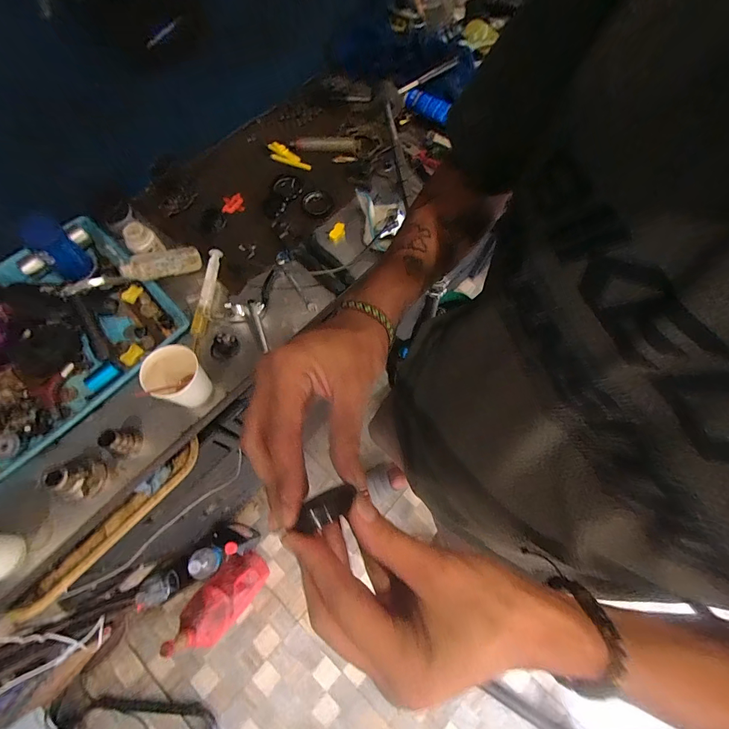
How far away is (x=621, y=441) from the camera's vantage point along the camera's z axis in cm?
19.1

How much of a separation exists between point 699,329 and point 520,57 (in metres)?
0.259

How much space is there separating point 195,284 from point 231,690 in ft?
4.187

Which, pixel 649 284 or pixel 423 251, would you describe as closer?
pixel 649 284

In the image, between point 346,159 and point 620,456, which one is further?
point 346,159

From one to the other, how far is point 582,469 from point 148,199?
0.745m

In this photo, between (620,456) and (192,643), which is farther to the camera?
(192,643)

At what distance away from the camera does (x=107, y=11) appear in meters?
0.426

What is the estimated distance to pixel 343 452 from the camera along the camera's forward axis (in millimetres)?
226

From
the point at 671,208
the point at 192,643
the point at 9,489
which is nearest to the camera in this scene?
the point at 671,208

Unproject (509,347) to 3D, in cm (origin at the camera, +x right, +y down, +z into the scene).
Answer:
(9.7, -1.2, 24.0)

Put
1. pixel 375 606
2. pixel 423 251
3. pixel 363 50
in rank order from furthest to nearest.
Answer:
pixel 363 50 → pixel 423 251 → pixel 375 606

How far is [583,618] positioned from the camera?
20.7cm

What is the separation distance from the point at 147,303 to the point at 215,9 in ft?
1.592

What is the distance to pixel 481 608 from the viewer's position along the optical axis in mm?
188

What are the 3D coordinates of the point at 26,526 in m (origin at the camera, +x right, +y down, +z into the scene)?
(-0.441, 0.212, 0.465)

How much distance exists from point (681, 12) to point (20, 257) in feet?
2.501

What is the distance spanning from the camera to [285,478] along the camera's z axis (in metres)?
0.202

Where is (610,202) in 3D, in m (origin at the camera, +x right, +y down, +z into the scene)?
(0.119, -0.078, 0.172)

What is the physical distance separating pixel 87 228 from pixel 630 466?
78.0 centimetres

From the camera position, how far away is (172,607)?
1.218 m

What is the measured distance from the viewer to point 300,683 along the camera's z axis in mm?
1139

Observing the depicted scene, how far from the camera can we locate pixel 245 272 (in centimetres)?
62.6
